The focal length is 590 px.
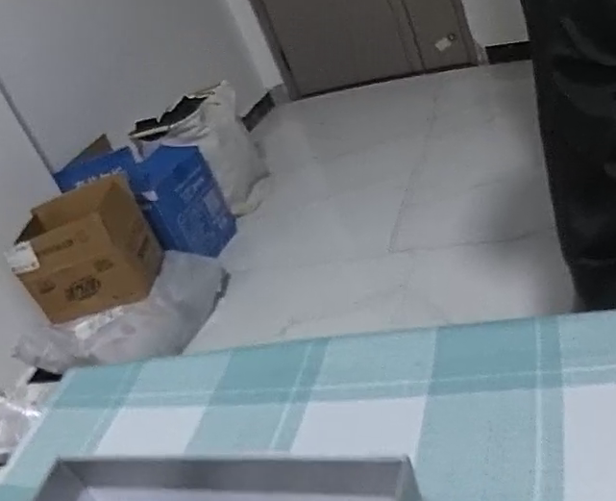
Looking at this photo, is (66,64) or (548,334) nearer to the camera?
(548,334)

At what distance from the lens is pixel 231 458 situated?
0.743ft

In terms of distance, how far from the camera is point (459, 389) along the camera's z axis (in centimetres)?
30.3

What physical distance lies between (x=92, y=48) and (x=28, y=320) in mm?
842

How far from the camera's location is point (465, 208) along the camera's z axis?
4.429 ft

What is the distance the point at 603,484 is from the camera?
22.1cm

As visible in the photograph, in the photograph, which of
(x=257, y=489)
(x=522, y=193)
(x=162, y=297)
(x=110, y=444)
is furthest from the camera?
(x=522, y=193)

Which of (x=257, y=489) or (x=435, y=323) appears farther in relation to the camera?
(x=435, y=323)

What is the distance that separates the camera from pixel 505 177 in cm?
142.4

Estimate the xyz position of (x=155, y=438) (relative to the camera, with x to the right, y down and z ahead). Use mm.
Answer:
(-97, 116, 350)

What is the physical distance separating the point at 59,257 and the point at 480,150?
44.07 inches

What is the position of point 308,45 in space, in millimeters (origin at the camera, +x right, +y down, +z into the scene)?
(9, -913, 2512)

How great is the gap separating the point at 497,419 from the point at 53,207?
120.2cm

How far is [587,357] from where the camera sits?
28.9cm

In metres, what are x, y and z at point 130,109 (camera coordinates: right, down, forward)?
(-0.525, -0.453, 1.729)

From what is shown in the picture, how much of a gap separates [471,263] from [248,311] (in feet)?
1.568

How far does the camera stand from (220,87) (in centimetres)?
168.3

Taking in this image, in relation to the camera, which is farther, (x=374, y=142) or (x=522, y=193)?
(x=374, y=142)

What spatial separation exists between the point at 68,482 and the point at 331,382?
16.1cm

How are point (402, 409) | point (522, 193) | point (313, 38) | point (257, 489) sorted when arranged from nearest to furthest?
point (257, 489), point (402, 409), point (522, 193), point (313, 38)

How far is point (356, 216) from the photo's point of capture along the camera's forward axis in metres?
1.484

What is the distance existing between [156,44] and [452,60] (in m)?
1.192

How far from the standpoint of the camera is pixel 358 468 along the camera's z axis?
20.7cm
